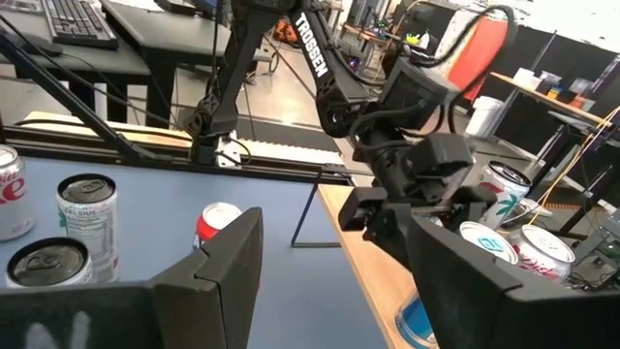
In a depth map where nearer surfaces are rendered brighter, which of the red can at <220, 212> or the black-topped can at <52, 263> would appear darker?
the red can
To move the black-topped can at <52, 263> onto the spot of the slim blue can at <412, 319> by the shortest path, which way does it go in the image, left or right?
right
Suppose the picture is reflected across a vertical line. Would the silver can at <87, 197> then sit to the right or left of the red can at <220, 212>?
right
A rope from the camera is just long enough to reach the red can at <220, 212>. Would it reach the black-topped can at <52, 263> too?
yes
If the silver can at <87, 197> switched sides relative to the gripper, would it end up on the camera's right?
yes
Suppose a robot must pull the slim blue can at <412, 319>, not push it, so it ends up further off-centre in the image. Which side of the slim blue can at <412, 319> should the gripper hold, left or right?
right
